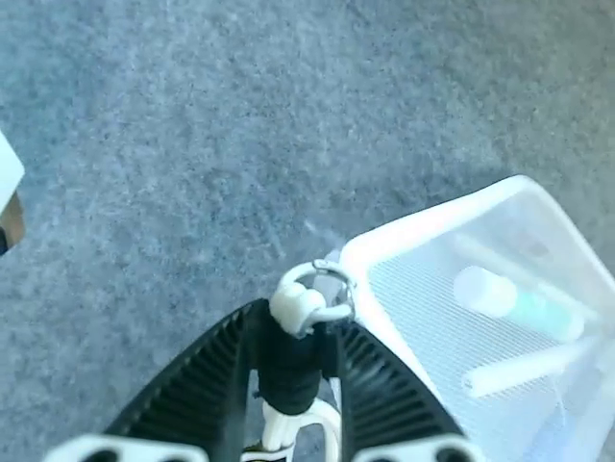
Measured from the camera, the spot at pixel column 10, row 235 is 7 in away.
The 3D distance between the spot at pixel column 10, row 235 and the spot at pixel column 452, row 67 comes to 11 in.
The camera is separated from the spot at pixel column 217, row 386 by 4 in.
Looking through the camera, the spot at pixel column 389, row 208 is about 10 in away.
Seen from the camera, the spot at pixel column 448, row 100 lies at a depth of 12 in.
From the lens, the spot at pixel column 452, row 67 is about 12 in away.
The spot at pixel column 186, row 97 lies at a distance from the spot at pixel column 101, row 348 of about 5 in.
